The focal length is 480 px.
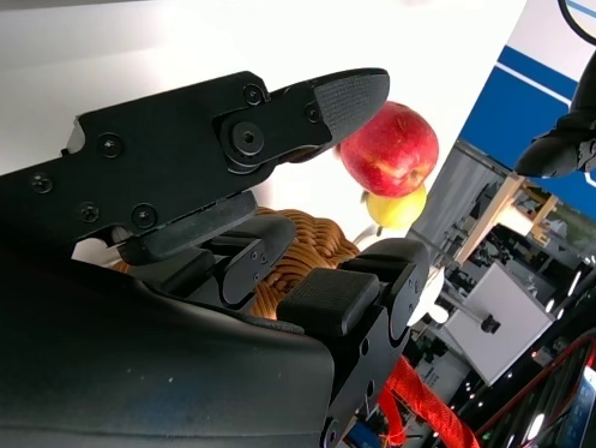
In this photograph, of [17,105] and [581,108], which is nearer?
[17,105]

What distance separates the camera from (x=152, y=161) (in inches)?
3.07

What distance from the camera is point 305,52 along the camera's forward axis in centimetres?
28.3

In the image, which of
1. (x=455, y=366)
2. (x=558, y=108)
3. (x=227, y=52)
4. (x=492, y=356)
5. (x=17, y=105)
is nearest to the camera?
(x=17, y=105)

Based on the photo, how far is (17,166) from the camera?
18.0 cm

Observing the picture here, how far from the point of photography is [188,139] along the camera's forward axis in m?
0.08

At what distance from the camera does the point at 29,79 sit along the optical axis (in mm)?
165

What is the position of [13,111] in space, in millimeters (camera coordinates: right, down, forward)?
(-96, -38, 166)

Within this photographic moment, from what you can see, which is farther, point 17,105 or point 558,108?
point 558,108

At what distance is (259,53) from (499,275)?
1.56 meters

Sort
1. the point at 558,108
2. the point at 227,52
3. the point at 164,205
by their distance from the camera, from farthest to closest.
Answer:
the point at 558,108, the point at 227,52, the point at 164,205

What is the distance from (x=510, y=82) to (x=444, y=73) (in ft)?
2.39

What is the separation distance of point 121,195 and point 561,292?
609.9 centimetres

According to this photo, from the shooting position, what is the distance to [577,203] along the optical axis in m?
1.12

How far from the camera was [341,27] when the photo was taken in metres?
0.30

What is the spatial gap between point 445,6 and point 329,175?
0.18 m

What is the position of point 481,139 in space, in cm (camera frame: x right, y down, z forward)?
(49.7, -22.8, 124.9)

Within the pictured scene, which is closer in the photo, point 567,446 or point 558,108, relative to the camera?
point 558,108

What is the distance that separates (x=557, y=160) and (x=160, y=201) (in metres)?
0.26

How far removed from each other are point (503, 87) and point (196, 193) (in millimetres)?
1234

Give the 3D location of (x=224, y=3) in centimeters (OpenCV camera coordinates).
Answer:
(-3.2, -9.8, 21.2)

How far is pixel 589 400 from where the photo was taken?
4218mm

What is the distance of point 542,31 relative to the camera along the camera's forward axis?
101.0 centimetres
